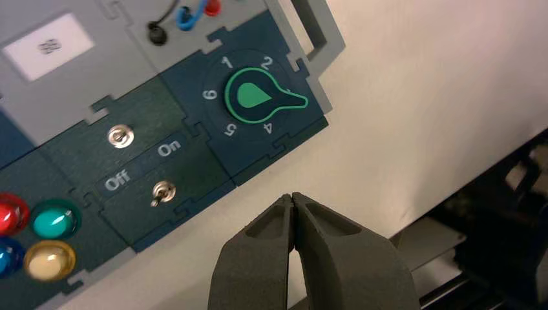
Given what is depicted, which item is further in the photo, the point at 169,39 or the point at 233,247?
the point at 169,39

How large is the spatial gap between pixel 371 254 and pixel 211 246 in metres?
0.30

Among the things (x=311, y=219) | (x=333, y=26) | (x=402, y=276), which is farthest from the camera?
(x=333, y=26)

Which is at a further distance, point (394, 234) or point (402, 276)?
point (394, 234)

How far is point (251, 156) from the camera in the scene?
24.0cm

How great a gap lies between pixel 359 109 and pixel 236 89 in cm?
20.4

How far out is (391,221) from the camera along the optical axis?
0.41 meters

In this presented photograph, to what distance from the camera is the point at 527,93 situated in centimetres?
42.6

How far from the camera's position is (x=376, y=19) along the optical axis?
0.34m

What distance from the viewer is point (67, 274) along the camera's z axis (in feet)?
0.71

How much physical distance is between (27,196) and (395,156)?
39.5cm

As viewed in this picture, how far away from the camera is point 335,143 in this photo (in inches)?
14.05

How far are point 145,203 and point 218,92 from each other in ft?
0.35

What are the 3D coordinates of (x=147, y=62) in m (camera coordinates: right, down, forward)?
(-0.092, -0.070, 0.204)

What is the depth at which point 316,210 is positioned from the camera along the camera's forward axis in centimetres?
11.2

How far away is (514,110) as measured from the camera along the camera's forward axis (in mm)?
426

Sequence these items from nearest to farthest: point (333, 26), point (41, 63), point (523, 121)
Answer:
point (41, 63) → point (333, 26) → point (523, 121)

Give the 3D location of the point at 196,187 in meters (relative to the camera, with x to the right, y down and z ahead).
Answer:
(-0.064, 0.025, 0.233)

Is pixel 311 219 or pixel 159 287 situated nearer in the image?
pixel 311 219

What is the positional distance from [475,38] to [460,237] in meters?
0.39

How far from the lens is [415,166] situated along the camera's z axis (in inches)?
15.69

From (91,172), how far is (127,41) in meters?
0.10

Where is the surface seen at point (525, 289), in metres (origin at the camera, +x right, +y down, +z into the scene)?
(0.355, 0.187, 0.391)
